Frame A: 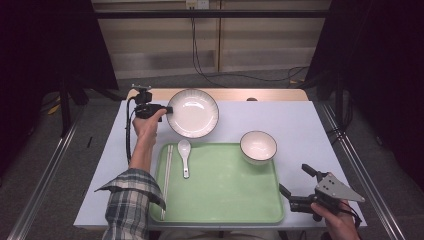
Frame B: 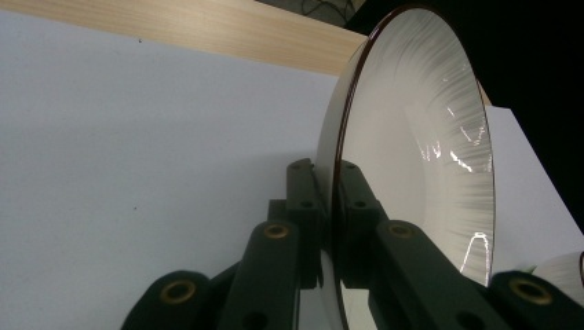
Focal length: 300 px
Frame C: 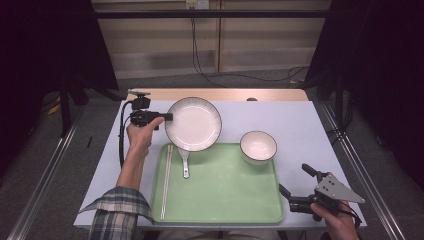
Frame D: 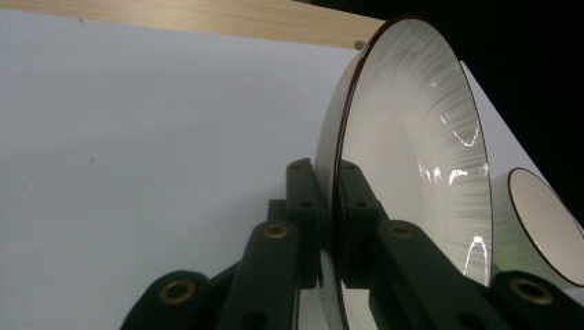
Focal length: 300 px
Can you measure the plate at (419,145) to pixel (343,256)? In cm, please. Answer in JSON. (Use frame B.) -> {"answer_cm": 14.3}
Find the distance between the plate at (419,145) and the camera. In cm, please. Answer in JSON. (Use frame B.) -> {"answer_cm": 19.7}
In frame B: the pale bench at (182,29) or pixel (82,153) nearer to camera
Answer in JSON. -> {"answer": "pixel (82,153)"}
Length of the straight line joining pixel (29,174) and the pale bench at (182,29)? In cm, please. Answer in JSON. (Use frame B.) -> {"answer_cm": 16.1}
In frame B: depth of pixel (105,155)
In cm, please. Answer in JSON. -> {"answer_cm": 15.1}
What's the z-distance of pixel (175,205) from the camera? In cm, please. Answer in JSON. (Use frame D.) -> {"answer_cm": 18.1}
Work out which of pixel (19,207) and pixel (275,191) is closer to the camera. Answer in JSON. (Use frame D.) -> {"answer": "pixel (19,207)"}
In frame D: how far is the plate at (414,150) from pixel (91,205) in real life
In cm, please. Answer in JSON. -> {"answer_cm": 19.4}
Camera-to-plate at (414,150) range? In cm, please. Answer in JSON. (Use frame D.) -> {"answer_cm": 19.4}
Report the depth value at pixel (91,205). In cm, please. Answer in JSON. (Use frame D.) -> {"answer_cm": 16.0}
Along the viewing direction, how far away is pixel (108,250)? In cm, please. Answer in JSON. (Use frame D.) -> {"answer_cm": 15.4}
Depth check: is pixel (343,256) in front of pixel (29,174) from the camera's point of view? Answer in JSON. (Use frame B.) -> {"answer": true}
